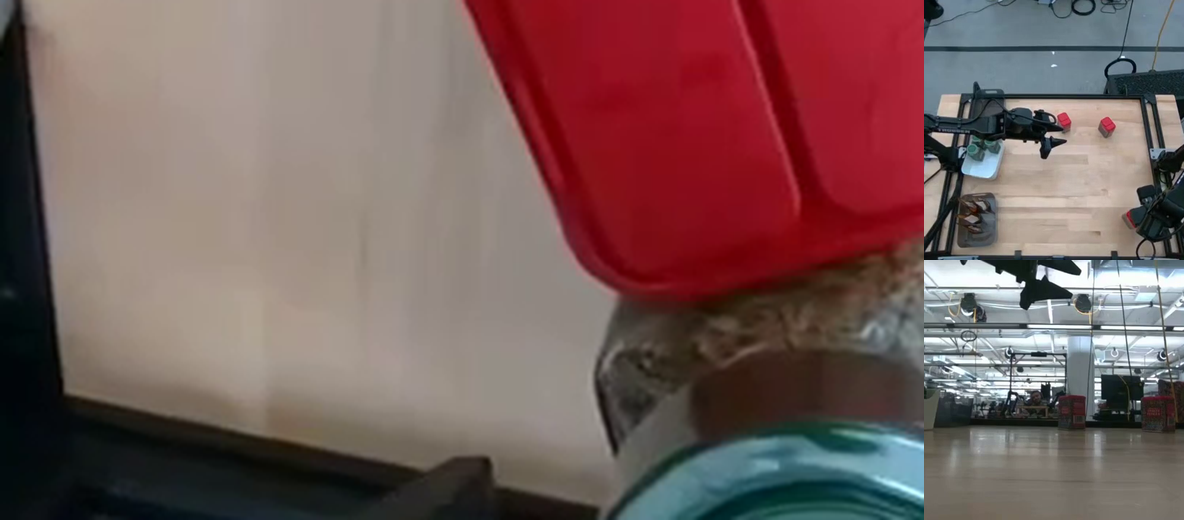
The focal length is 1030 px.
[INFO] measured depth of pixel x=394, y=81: 7.5 in.
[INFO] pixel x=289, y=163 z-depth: 8.0 in.
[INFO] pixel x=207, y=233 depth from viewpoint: 8.4 in.
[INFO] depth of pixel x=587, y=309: 7.8 in.
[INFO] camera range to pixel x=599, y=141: 3.9 in.
